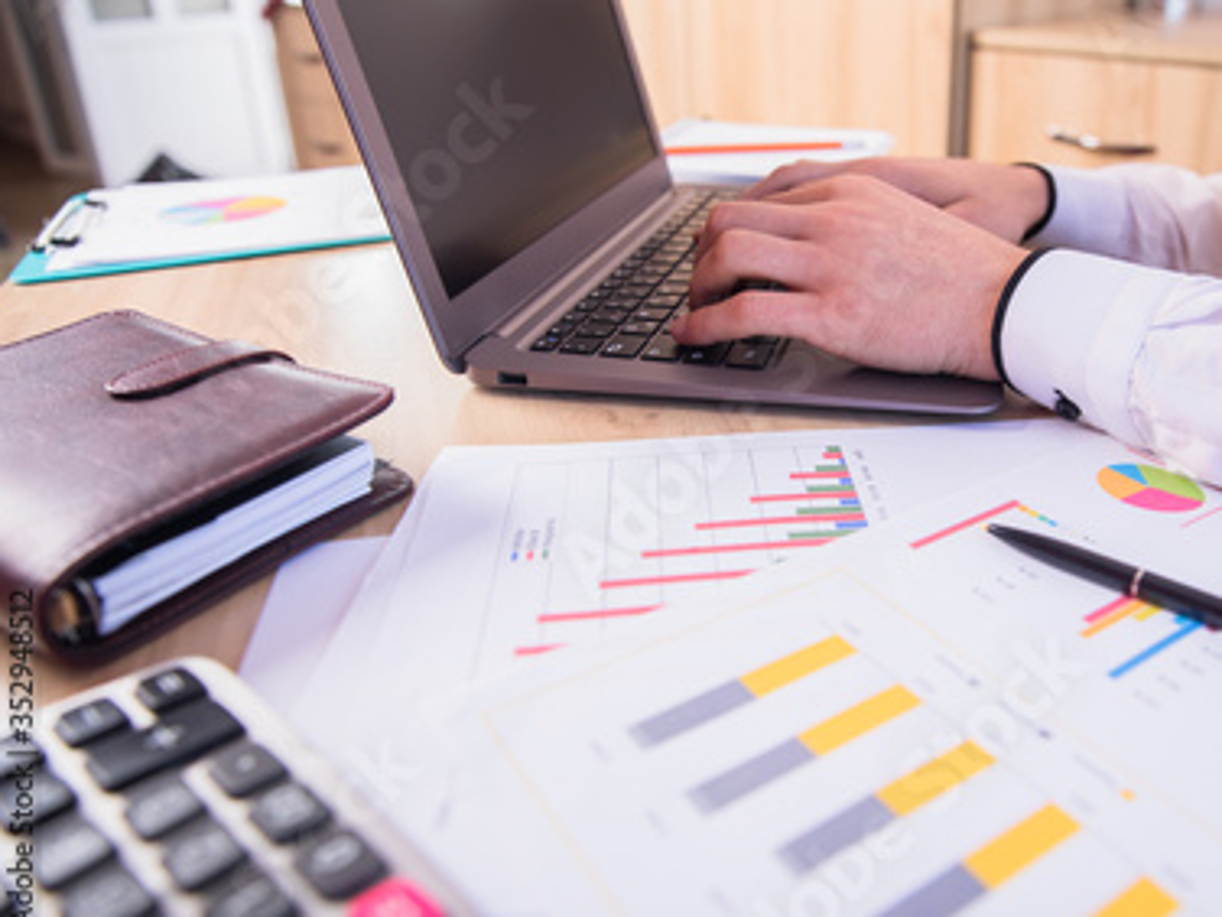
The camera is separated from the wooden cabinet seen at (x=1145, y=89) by 51.1 inches.
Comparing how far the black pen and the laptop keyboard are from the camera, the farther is the laptop keyboard.
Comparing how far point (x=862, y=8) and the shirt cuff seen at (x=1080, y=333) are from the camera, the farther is point (x=862, y=8).
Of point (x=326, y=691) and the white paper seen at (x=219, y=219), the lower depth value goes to point (x=326, y=691).
